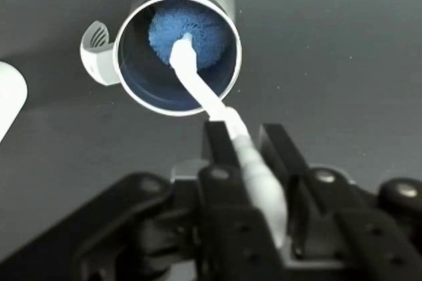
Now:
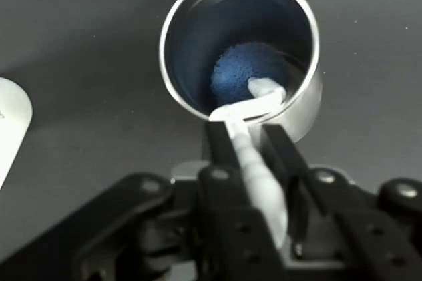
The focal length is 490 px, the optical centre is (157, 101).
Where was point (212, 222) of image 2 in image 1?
on the gripper
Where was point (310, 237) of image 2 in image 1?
on the gripper
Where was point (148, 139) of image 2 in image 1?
[124, 128]
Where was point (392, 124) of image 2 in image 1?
[333, 137]
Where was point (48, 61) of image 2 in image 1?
[44, 52]
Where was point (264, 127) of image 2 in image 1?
moved
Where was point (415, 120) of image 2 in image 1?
[353, 136]
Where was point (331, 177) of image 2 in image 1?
on the gripper
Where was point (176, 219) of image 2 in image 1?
on the gripper
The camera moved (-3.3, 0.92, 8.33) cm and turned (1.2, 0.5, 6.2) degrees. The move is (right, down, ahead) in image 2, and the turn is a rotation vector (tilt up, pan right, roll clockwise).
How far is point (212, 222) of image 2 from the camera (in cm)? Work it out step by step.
Match in image 1: it moves with the camera, so can't triangulate
Depth by eye ≈ 10.0 cm
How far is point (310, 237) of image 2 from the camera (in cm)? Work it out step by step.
Match in image 1: it moves with the camera, so can't triangulate
Depth by eye ≈ 12.2 cm
